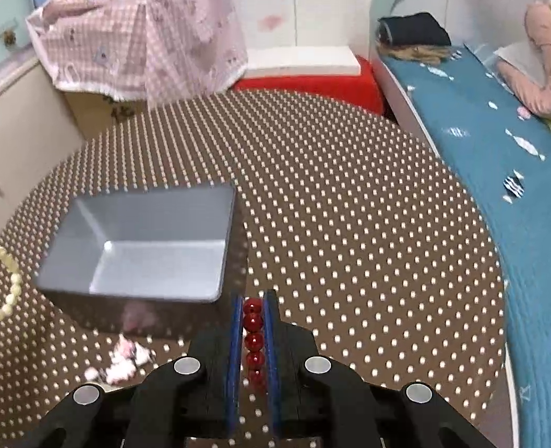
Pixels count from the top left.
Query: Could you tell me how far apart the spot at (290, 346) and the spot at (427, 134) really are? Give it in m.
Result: 1.016 metres.
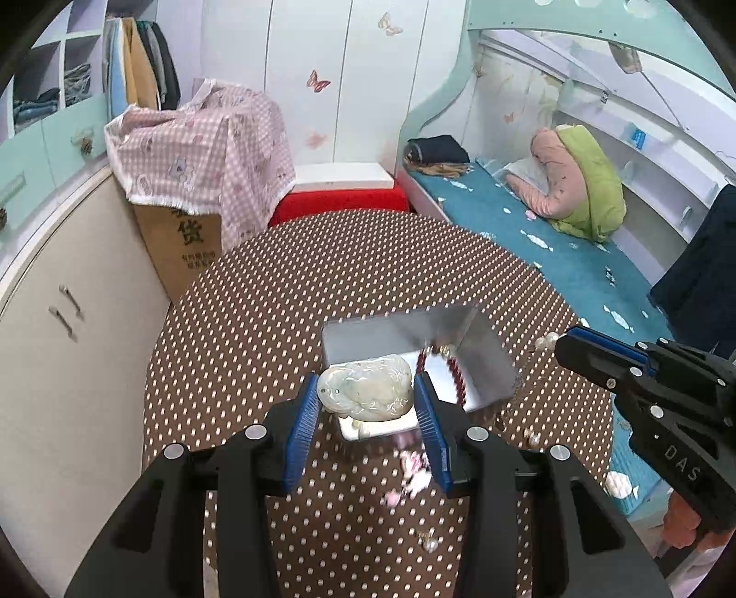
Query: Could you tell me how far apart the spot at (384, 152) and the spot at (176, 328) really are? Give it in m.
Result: 1.630 metres.
